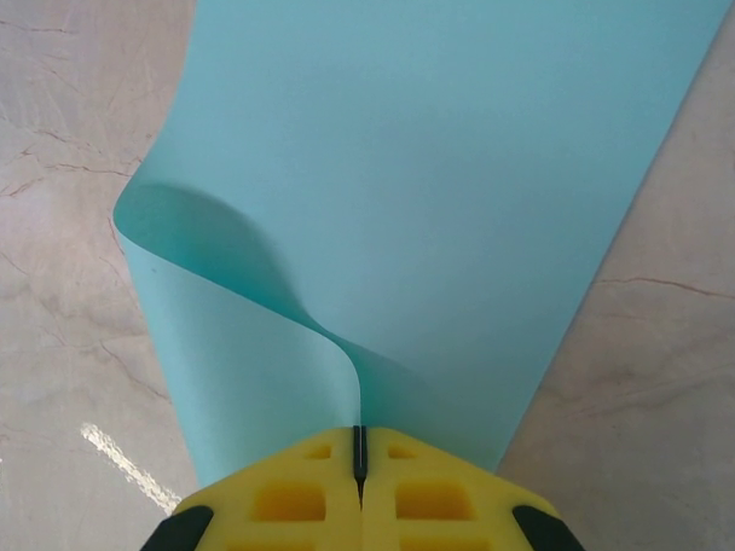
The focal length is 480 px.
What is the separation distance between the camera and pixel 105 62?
0.370ft

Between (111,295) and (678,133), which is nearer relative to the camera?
(678,133)

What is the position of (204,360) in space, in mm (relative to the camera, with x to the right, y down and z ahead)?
(-37, 19, 106)

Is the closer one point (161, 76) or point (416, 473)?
point (416, 473)

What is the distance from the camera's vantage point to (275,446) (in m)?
0.102

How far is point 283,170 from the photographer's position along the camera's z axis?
0.098 meters

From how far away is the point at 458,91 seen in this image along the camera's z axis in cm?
8.5

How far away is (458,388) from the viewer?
0.088m

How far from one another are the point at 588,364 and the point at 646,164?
34 millimetres

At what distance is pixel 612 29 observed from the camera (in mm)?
77

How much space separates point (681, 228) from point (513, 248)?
0.025 metres

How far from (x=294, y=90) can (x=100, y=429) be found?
9.7 cm

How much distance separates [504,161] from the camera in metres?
0.083

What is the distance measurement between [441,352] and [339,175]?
39 mm

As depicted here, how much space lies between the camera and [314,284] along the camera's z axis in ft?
0.317

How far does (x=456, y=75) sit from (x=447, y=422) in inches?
2.50

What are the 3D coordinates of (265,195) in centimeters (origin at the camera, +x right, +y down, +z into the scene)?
(-2.1, -1.7, 9.9)

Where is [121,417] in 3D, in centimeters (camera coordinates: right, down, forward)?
(-6.2, 3.6, 11.7)

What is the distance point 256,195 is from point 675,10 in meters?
0.079

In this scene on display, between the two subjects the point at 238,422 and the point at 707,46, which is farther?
the point at 238,422

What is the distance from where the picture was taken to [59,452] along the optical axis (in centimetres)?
12.5
